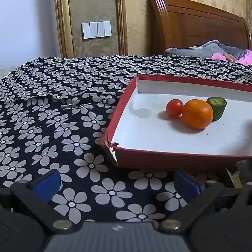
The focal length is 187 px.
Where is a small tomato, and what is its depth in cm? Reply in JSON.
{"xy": [175, 108], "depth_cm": 25.5}
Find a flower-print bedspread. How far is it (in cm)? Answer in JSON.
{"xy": [36, 122], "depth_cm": 28.2}
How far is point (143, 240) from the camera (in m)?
0.05
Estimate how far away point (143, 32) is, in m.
1.14
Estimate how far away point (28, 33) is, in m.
0.81
